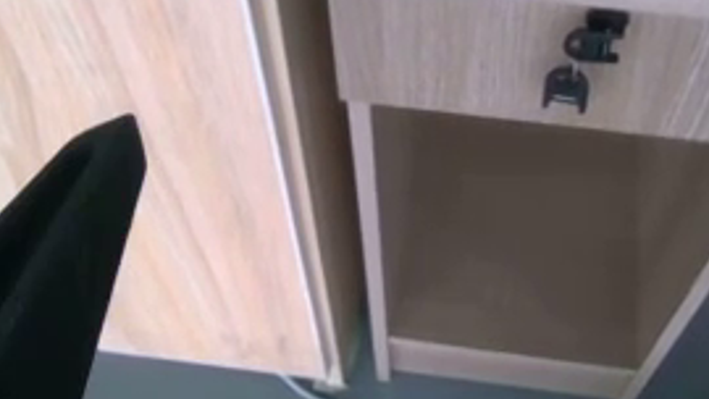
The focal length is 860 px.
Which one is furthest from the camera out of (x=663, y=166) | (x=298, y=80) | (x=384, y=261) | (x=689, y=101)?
(x=663, y=166)

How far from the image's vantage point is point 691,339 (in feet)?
3.586

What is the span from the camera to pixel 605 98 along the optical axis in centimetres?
51.2

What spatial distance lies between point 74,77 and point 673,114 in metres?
0.370

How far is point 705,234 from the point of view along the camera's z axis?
0.712 meters

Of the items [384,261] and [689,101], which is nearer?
[689,101]

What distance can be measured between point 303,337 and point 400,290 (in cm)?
15.2

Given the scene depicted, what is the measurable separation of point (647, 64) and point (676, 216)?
1.234 feet

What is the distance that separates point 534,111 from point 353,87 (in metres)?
0.111

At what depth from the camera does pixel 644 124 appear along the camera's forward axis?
0.527 metres

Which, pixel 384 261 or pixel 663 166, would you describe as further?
pixel 663 166

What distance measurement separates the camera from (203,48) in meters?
0.523

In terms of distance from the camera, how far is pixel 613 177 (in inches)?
41.82

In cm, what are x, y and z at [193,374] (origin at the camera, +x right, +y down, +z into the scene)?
(-19.3, 21.2, 110.1)

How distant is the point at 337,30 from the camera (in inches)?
19.83

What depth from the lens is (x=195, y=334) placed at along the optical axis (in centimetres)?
93.2

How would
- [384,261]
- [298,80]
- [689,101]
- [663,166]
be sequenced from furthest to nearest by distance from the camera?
[663,166] → [384,261] → [298,80] → [689,101]

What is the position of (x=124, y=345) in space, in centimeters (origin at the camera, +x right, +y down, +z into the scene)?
(-24.8, 15.9, 99.0)

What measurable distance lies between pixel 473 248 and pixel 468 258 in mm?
15

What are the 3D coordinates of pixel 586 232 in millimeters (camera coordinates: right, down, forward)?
(273, 38, 1023)

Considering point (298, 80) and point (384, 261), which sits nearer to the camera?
point (298, 80)

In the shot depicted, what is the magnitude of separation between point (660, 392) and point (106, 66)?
790 mm

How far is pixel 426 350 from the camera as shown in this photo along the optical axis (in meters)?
0.986
